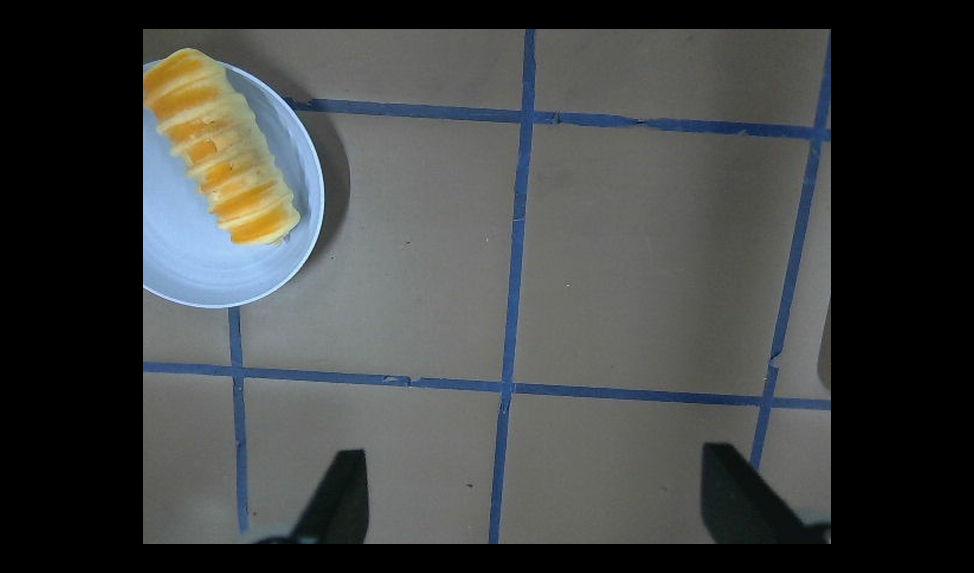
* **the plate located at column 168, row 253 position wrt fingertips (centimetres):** 28.9 left; 3.5 up; 31.4 forward
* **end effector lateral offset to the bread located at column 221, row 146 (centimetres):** 21.0 left
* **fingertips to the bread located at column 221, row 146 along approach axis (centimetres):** 25.5
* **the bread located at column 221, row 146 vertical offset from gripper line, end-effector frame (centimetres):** 11.9 up
